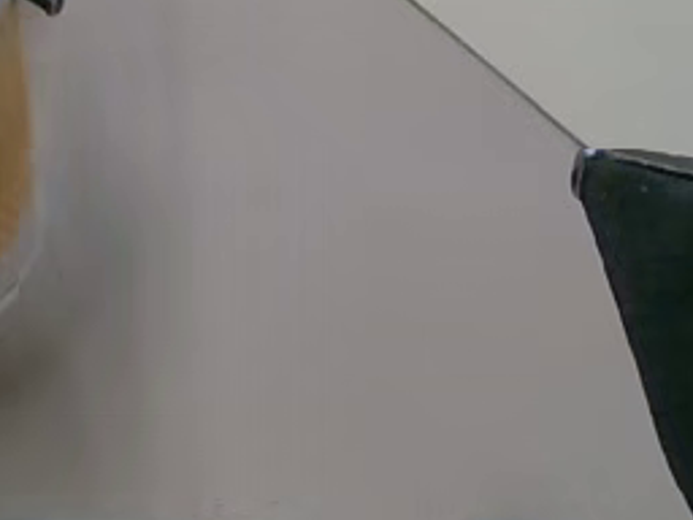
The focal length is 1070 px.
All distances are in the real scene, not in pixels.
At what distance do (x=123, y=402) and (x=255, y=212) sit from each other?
76mm

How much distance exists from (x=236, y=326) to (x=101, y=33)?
0.413ft

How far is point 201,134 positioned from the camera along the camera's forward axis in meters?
0.342

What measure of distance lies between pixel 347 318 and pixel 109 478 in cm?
8.2

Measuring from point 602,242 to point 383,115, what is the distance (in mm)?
263

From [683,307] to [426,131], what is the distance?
0.276 metres

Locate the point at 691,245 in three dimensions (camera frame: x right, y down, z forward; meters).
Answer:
(0.027, -0.002, 0.090)

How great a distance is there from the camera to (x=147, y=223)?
315 millimetres

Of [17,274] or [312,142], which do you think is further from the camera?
[312,142]

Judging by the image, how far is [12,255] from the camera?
0.241 meters

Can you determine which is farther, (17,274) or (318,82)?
(318,82)

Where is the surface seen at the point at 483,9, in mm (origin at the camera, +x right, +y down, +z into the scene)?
(52, -96, 412)

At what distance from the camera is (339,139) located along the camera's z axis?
1.161 ft

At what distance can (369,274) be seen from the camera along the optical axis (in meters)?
0.322

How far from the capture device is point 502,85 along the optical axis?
1.270 feet

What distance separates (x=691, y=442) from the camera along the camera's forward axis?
0.092 meters

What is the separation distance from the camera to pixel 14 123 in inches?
8.63

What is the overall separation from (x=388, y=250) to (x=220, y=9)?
11.7cm

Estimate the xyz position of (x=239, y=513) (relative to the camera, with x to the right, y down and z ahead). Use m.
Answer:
(-0.026, 0.060, 0.268)

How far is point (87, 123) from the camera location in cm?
33.4
